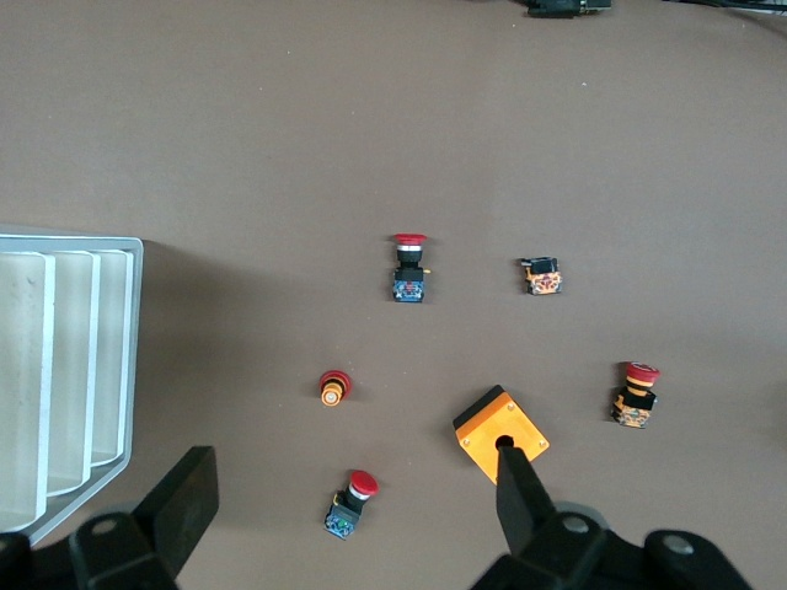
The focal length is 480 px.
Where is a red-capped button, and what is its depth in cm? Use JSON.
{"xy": [364, 484], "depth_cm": 58.2}
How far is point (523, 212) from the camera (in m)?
0.57
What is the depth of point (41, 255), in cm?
41.2
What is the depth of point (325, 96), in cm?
54.9
